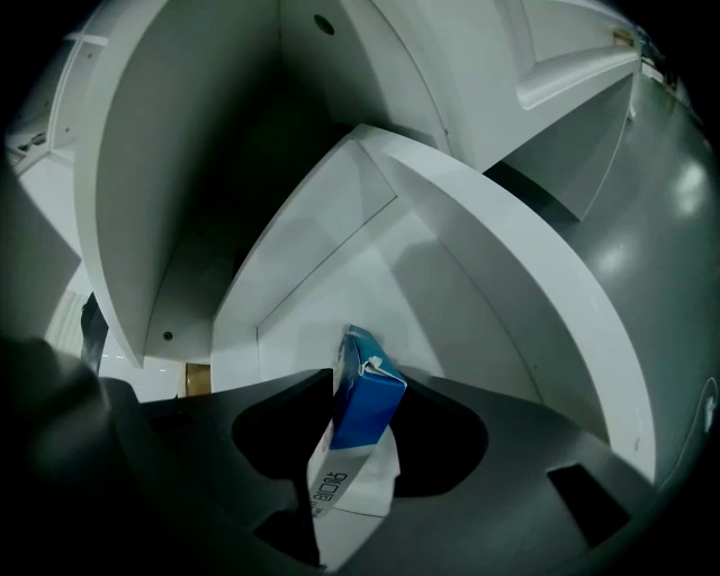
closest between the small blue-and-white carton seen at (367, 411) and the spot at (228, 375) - the small blue-and-white carton seen at (367, 411)
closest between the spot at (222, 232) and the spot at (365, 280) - the spot at (365, 280)
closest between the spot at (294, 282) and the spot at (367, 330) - the spot at (367, 330)
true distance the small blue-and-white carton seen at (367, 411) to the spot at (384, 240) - 6 inches
